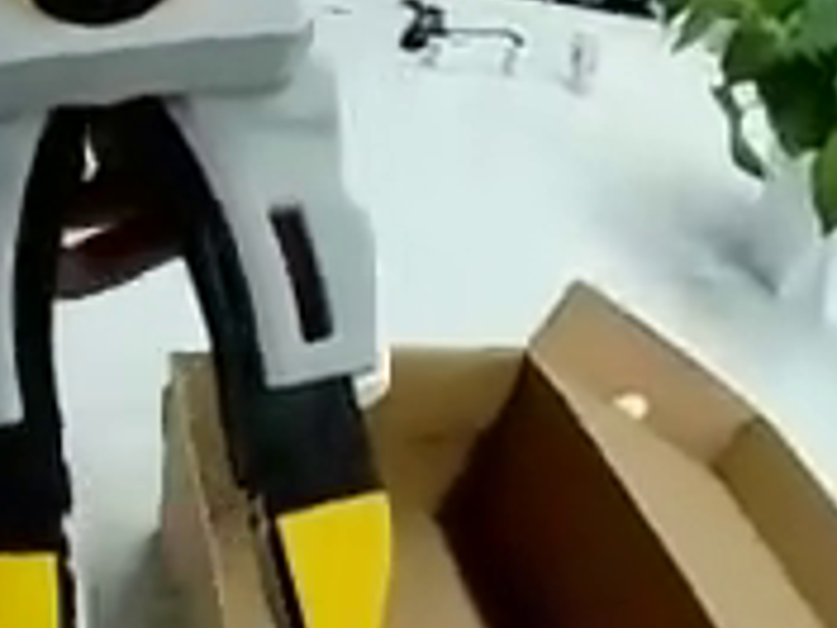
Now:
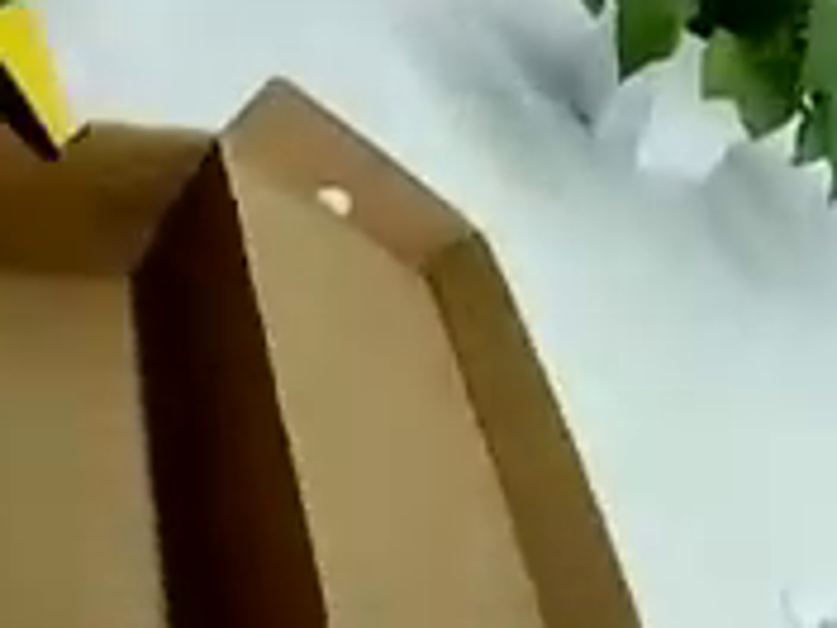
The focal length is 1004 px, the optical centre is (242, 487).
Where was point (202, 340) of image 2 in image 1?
[562, 574]
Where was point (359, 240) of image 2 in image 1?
[658, 442]
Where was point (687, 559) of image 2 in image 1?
out of view
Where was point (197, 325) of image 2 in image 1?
[550, 559]
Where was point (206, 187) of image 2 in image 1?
[528, 407]
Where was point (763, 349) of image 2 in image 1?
out of view
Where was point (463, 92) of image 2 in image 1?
[655, 276]
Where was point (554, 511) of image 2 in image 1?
out of view
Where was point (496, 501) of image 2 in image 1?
out of view
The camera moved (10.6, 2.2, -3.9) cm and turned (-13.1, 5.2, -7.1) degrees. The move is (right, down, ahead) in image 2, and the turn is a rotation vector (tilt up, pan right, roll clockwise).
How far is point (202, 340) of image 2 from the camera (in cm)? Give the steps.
Match in image 1: (562, 574)
Lens distortion: too large to triangulate
Estimated depth ≈ 42.1 cm
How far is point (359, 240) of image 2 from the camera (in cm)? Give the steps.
Match in image 1: (658, 442)
Lens distortion: too large to triangulate
Estimated depth ≈ 48.7 cm
